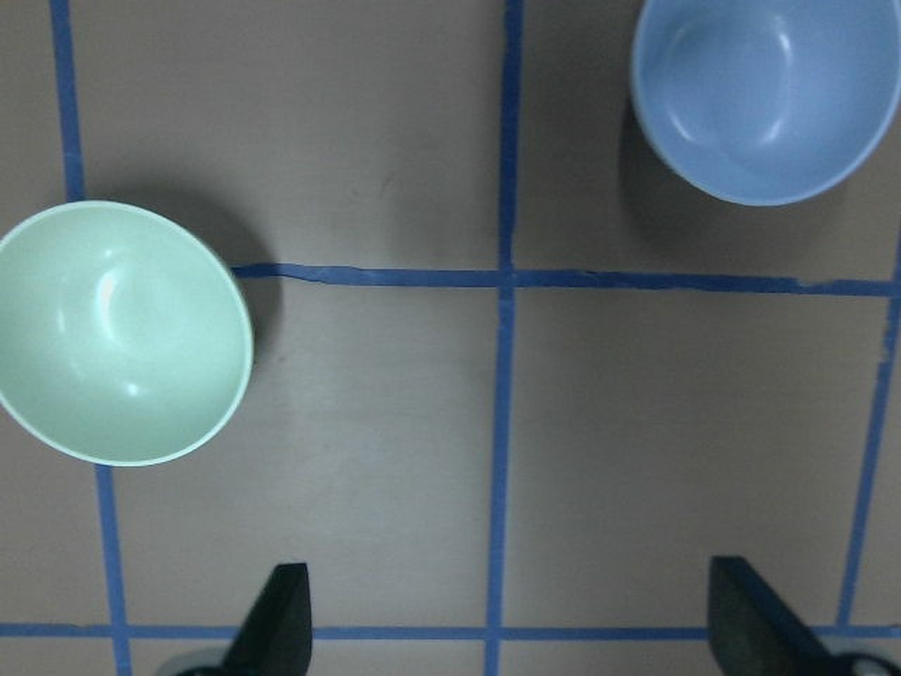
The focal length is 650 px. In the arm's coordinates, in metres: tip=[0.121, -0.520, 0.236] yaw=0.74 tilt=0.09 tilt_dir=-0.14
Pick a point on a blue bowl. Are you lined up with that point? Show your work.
Blue bowl: pixel (765, 99)
Going straight down, the gripper lands at: (455, 365)
Gap right in the picture ≈ 0.174 m
Gap up in the picture ≈ 0.149 m
Picture right, in the arm's axes = (cos(yaw), sin(yaw)) = (cos(0.74), sin(0.74)) = (0.738, 0.674)
Picture up, in the arm's axes = (-sin(yaw), cos(yaw)) = (-0.674, 0.738)
Move = gap right × picture right + gap up × picture up = 0.174 × (0.738, 0.674) + 0.149 × (-0.674, 0.738) = (0.028, 0.227) m
Goal = tip + move = (0.121, -0.520) + (0.028, 0.227) = (0.149, -0.293) m
Distance to move = √(0.028² + 0.227²) = 0.229 m
Lined up (within 0.02 m)? 0.229 ≥ 0.02, so no
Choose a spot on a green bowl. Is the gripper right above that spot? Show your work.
Green bowl: pixel (127, 334)
Going straight down, the gripper lands at: (455, 365)
Gap right in the picture ≈ -0.187 m
Gap up in the picture ≈ 0.026 m
Picture right, in the arm's axes = (cos(yaw), sin(yaw)) = (cos(0.74), sin(0.74)) = (0.738, 0.674)
Picture up, in the arm's axes = (-sin(yaw), cos(yaw)) = (-0.674, 0.738)
Move = gap right × picture right + gap up × picture up = -0.187 × (0.738, 0.674) + 0.026 × (-0.674, 0.738) = (-0.156, -0.107) m
Goal = tip + move = (0.121, -0.520) + (-0.156, -0.107) = (-0.035, -0.627) m
Distance to move = √((-0.156)² + (-0.107)²) = 0.189 m
Lined up (within 0.02 m)? 0.189 ≥ 0.02, so no
